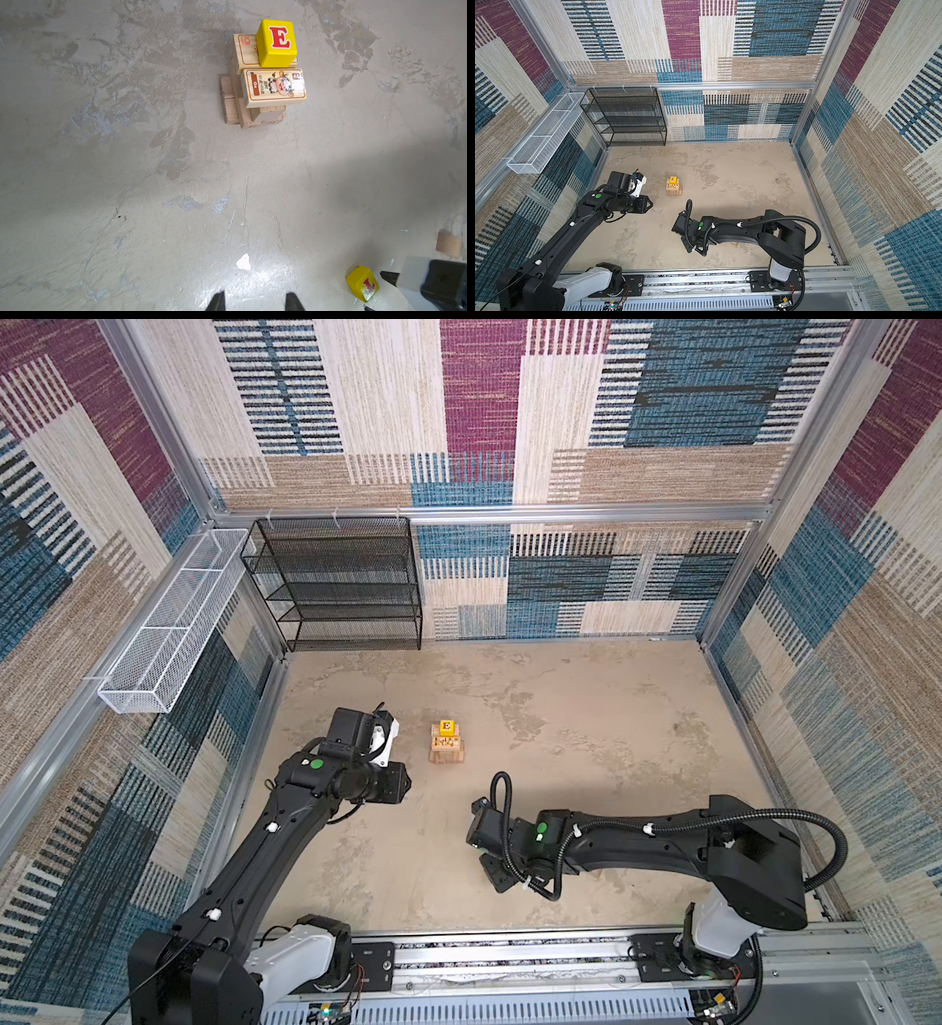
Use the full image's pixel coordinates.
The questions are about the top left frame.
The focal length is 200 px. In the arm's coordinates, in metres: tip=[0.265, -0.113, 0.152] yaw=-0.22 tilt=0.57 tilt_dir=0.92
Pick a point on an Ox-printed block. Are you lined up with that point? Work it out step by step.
Ox-printed block: pixel (273, 88)
Where the gripper would land: (221, 224)
Offset right in the image ≈ 0.040 m
Offset up in the image ≈ 0.127 m
Image right, in the arm's axes = (cos(yaw), sin(yaw)) = (cos(-0.22), sin(-0.22)) = (0.976, -0.218)
Image up, in the arm's axes = (-sin(yaw), cos(yaw)) = (0.218, 0.976)
Move = offset right · image right + offset up · image up = 0.040 · (0.976, -0.218) + 0.127 · (0.218, 0.976) = (0.067, 0.115) m
Goal = tip + move = (0.265, -0.113) + (0.067, 0.115) = (0.332, 0.002) m
Distance to move = √(0.067² + 0.115²) = 0.133 m
Lined up (within 0.02 m)? 0.133 ≥ 0.02, so no
